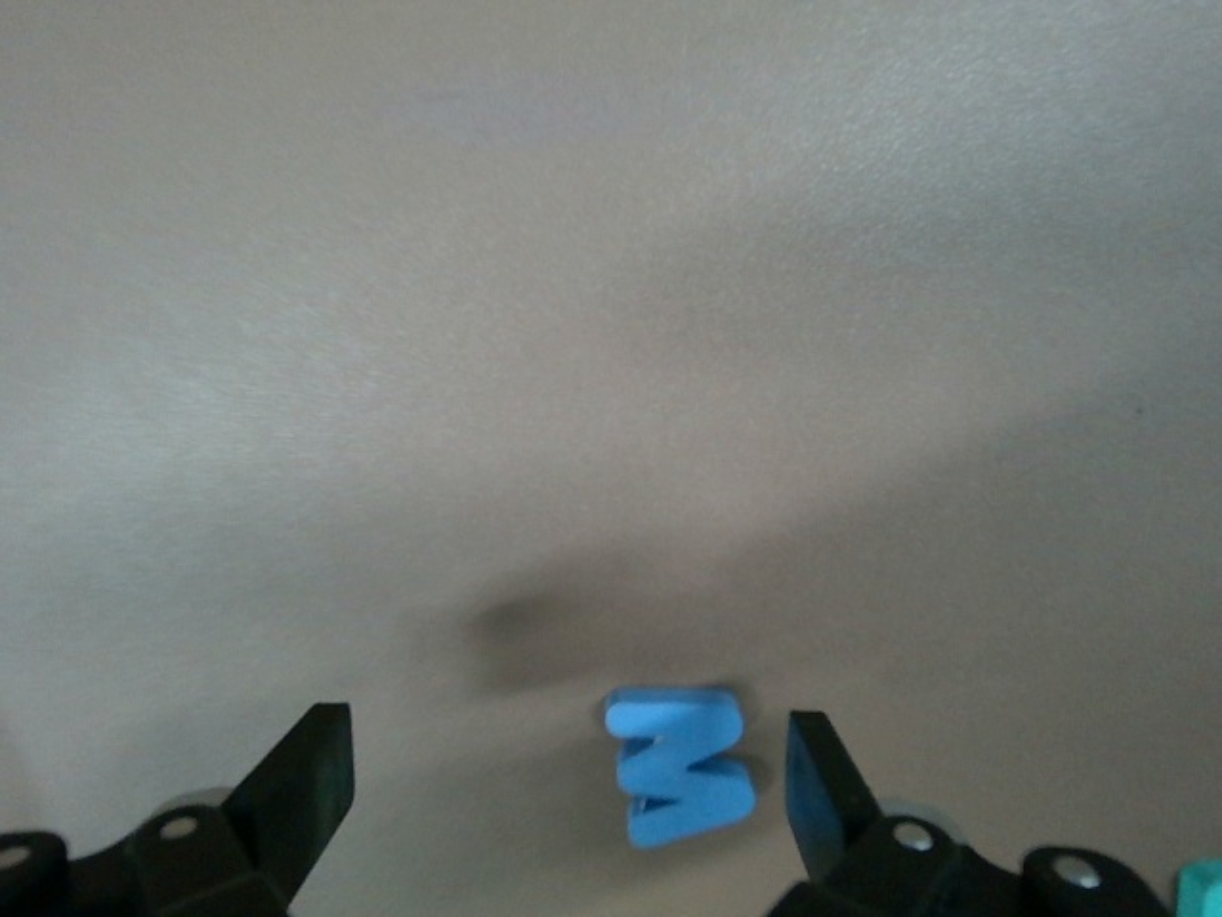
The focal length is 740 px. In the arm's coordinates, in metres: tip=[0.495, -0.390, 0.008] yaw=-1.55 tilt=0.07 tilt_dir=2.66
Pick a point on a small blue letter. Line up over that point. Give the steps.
Small blue letter: pixel (678, 767)
Spot straight below the gripper: (577, 712)
Offset right in the image ≈ 0.025 m
Offset up in the image ≈ -0.012 m
Image right, in the arm's axes = (cos(yaw), sin(yaw)) = (cos(-1.55), sin(-1.55)) = (0.021, -1.000)
Image up, in the arm's axes = (-sin(yaw), cos(yaw)) = (1.000, 0.021)
Move = offset right × image right + offset up × image up = 0.025 × (0.021, -1.000) + (-0.012) × (1.000, 0.021) = (-0.011, -0.025) m
Target = tip + move = (0.495, -0.390) + (-0.011, -0.025) = (0.484, -0.415) m
Distance to move = √((-0.011)² + (-0.025)²) = 0.027 m
Lined up to begin with (within 0.02 m)? 0.027 ≥ 0.02, so no
